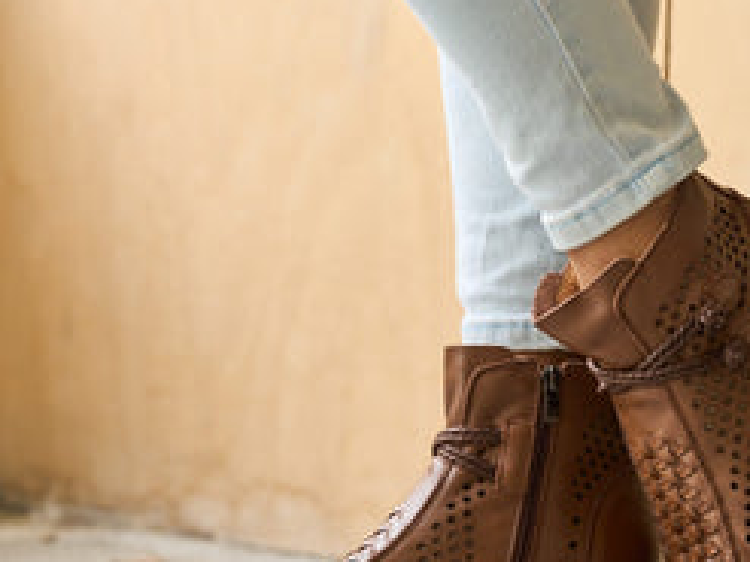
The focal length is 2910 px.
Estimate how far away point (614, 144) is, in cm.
136.0
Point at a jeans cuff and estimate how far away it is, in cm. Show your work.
Position in the image: (627, 195)
Endpoints: (554, 241), (702, 147)
Size in the image = √((702 − 554)² + (241 − 147)²) = 175 px
True size ≈ 8.3 cm
Distance = focal length × true size / size in the image = 2910 × 8.3 / 175 = 138.0 cm
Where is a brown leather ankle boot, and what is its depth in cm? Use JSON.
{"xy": [736, 420], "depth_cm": 140.3}
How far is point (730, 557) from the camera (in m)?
1.400
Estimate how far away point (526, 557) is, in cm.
146.5
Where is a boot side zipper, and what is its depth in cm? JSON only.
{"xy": [535, 484], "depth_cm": 146.8}
